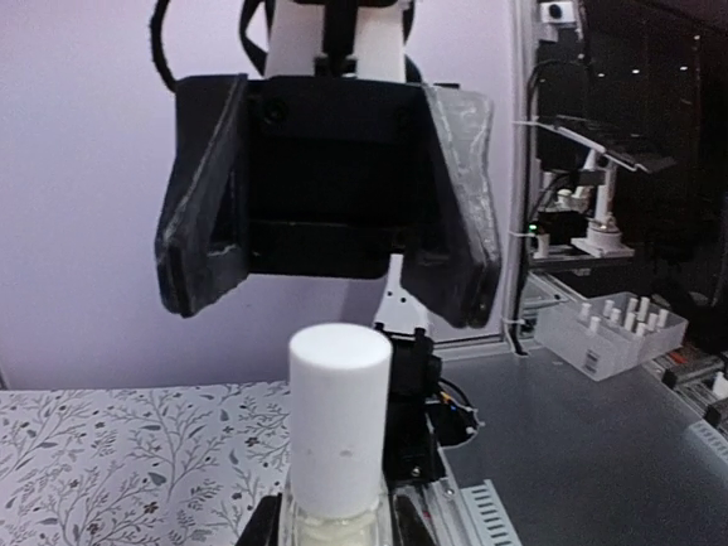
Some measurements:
Any idea how wide the white cap seen at column 339, row 360 is, in centimetres? Tell me briefly.
Best guess: 1.4 centimetres.

Could you estimate how far the white cap seen at column 339, row 360 is from the camera, in centimetres? Tell me briefly.
Somewhere near 5.9 centimetres.

